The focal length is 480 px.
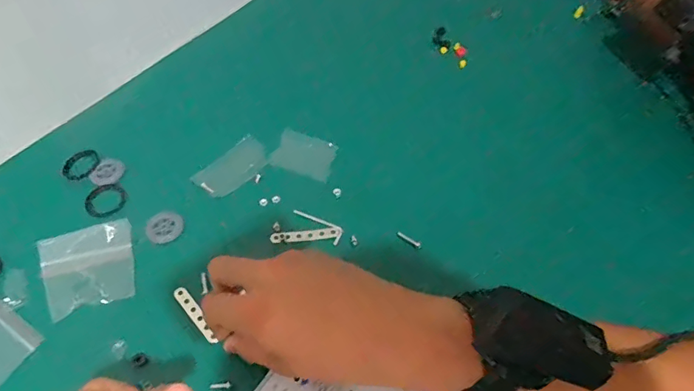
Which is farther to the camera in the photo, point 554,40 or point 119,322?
point 554,40

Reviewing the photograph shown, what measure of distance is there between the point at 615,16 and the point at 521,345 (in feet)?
1.493

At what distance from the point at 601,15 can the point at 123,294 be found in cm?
58.9

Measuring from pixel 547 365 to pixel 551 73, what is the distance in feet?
1.601

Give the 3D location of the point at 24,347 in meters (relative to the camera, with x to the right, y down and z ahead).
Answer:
(-0.252, 0.118, 0.345)

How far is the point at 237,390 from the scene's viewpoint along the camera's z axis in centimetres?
32.8

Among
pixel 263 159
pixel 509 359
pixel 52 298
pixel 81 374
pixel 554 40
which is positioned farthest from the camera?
pixel 554 40

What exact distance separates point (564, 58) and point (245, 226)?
45.5cm

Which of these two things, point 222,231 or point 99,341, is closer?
point 99,341

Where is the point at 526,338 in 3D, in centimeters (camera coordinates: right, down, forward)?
(9.7, 7.9, 26.7)

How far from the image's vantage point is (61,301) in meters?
0.362

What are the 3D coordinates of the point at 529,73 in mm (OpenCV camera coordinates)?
(234, -156, 668)

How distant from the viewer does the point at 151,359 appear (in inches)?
13.47

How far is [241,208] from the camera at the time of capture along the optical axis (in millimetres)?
429

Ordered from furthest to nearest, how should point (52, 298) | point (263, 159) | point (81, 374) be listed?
point (263, 159)
point (52, 298)
point (81, 374)

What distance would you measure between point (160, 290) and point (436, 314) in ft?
0.738

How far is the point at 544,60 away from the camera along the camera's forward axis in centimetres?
64.8

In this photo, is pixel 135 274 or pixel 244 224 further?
pixel 244 224

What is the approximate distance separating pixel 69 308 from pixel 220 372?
13.7cm

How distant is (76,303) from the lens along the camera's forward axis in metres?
0.361

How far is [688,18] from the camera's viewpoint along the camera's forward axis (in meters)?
0.471

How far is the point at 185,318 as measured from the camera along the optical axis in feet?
1.202

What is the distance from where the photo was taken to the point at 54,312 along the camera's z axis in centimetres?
35.6
